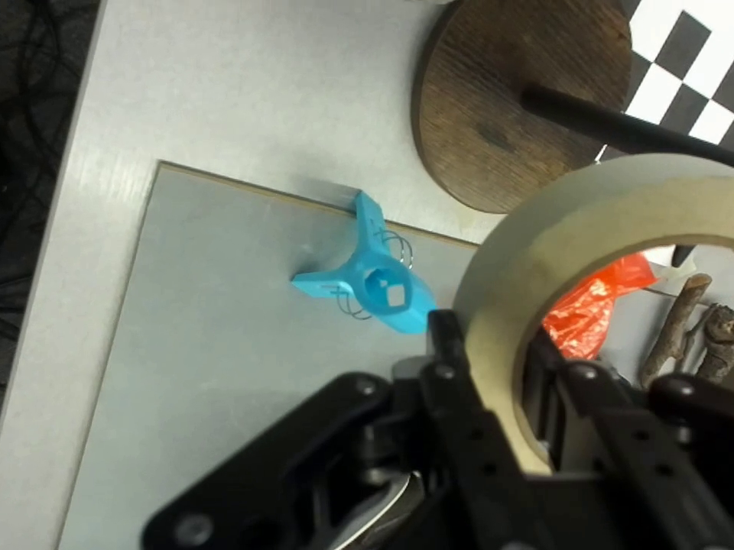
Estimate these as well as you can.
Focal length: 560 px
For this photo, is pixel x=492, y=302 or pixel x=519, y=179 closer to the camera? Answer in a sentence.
The closer one is pixel x=492, y=302.
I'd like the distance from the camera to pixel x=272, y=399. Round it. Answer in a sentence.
It's roughly 45 centimetres from the lens.
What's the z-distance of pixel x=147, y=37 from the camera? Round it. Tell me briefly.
Around 30 centimetres.
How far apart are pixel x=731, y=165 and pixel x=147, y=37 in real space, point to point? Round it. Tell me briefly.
Just about 30 centimetres.
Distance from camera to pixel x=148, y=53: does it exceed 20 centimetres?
yes
